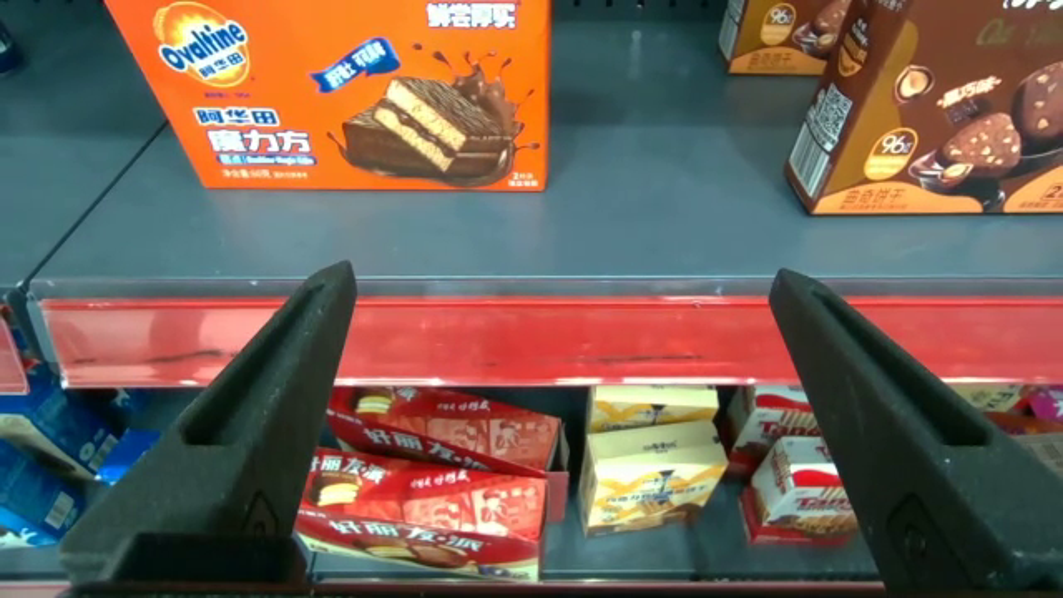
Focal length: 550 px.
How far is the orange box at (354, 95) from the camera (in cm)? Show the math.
Real size ≈ 19.2 cm
Endpoints: (156, 95), (547, 95)
Apparent size = 547 - 156 = 391 px
Distance from the camera = focal length × real size / apparent size = 550 × 19.2 / 391 = 27.0 cm
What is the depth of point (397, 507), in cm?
50.8
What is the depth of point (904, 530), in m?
0.079
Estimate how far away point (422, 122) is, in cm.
27.4
